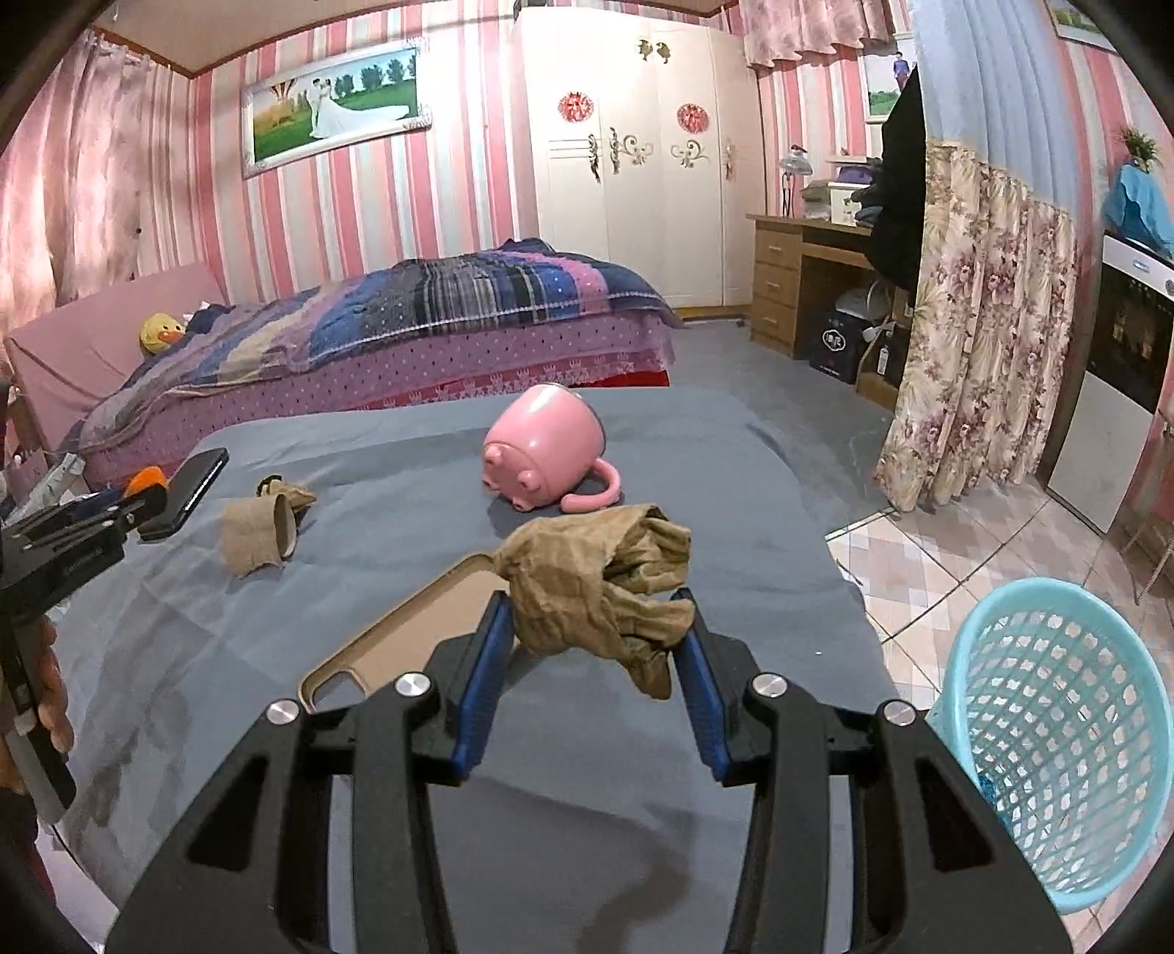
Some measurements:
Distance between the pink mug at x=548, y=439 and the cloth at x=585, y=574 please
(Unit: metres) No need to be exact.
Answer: About 0.22m, straight-line.
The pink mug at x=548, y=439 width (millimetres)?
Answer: That'd be about 90mm.
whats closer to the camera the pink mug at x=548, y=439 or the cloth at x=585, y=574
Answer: The nearer one is the cloth.
